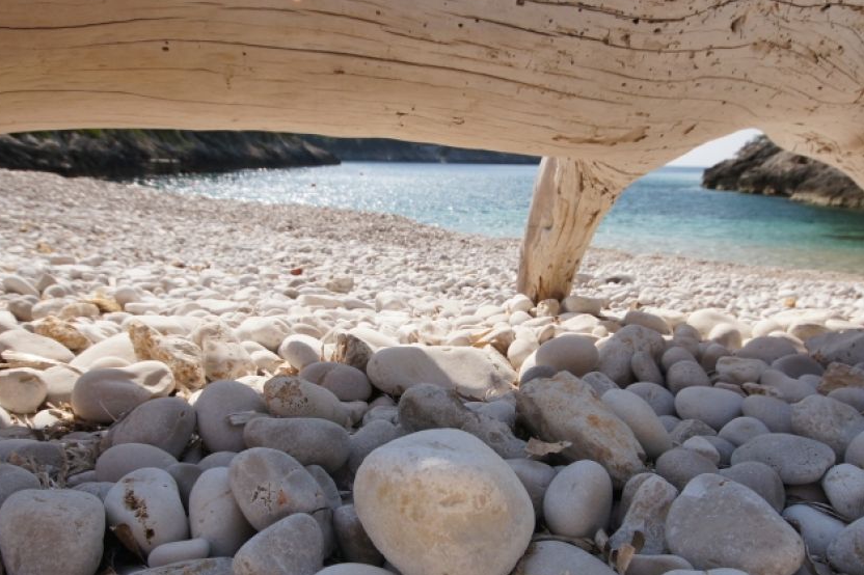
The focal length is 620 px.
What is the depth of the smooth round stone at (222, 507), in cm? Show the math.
Edge pixels: (200, 474), (231, 556)
Physical span ≈ 6.1 cm
Span in pixels = √((231 - 200)² + (556 - 474)²) = 88 px
Distance from the camera = focal length × physical span / span in pixels = 620 × 6.1 / 88 = 43.0 cm
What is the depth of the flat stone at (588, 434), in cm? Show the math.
Edge pixels: (516, 393), (645, 468)
Physical span ≈ 12.9 cm
Span in pixels = √((645 - 516)² + (468 - 393)²) = 149 px
Distance from the camera = focal length × physical span / span in pixels = 620 × 12.9 / 149 = 53.7 cm
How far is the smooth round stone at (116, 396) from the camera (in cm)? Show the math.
Edge pixels: (70, 399), (175, 386)
Physical span ≈ 10.5 cm
Span in pixels = √((175 - 70)² + (399 - 386)²) = 106 px
Distance from the camera = focal length × physical span / span in pixels = 620 × 10.5 / 106 = 61.4 cm
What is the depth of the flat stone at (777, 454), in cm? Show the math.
Edge pixels: (735, 448), (820, 481)
Physical span ≈ 7.5 cm
Span in pixels = √((820 - 735)² + (481 - 448)²) = 91 px
Distance from the camera = focal length × physical span / span in pixels = 620 × 7.5 / 91 = 51.1 cm
